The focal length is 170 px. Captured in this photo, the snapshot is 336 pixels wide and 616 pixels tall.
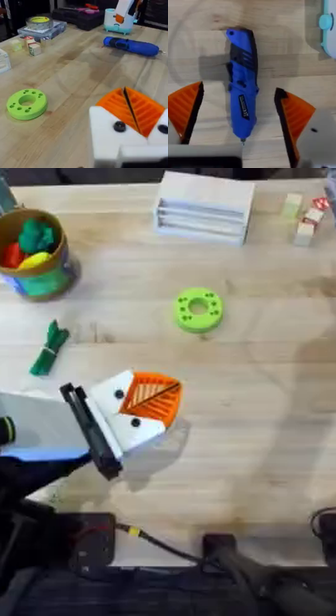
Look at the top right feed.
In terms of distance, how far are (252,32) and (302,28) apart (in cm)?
10.2

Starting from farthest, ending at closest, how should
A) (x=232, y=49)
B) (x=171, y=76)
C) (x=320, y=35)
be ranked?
(x=320, y=35)
(x=171, y=76)
(x=232, y=49)

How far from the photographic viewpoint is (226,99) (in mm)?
332

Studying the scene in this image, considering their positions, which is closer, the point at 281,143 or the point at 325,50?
the point at 325,50

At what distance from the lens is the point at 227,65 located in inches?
11.53

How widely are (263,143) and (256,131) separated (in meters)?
0.037

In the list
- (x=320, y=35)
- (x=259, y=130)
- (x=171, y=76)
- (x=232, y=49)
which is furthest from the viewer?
(x=259, y=130)

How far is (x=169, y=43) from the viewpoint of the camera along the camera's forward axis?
278 mm

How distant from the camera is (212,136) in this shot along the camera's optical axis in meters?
0.354

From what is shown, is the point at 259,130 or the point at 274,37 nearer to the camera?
the point at 274,37

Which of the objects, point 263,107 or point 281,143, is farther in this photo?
point 281,143

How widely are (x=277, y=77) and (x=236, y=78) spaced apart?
9.4 centimetres

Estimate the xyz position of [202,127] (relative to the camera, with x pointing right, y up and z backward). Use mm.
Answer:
(-101, -89, -343)

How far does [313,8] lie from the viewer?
0.309 m

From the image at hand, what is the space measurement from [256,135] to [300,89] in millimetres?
136

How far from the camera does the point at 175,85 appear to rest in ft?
0.993

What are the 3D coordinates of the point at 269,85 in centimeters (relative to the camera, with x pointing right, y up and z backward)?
(3.4, -0.3, -34.1)

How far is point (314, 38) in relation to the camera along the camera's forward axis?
1.075 ft

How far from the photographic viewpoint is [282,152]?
405mm

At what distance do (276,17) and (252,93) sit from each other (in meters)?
0.140

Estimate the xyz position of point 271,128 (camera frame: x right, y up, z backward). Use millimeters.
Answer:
(41, -96, -376)

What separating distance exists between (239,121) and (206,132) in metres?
0.089

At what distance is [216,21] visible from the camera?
0.283m
